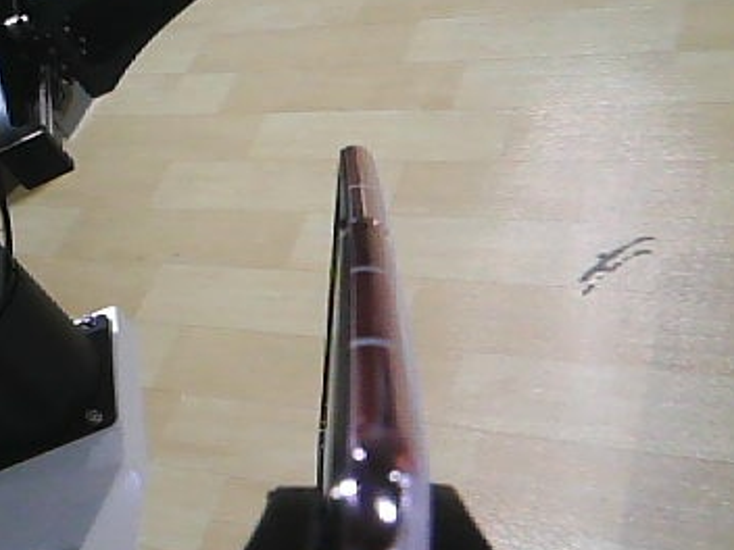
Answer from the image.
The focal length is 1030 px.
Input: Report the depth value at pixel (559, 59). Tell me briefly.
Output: 1.81 metres from the camera.
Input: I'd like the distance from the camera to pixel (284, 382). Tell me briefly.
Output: 1.55 metres, roughly.
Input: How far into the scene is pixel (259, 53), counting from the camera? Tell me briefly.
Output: Close to 2.11 metres.
